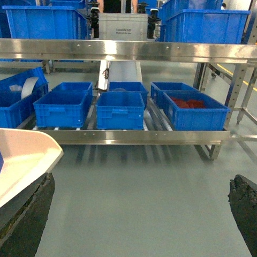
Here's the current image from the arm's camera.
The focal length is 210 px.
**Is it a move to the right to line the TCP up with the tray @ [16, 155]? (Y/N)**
N

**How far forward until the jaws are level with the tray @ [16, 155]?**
Approximately 17.2 cm

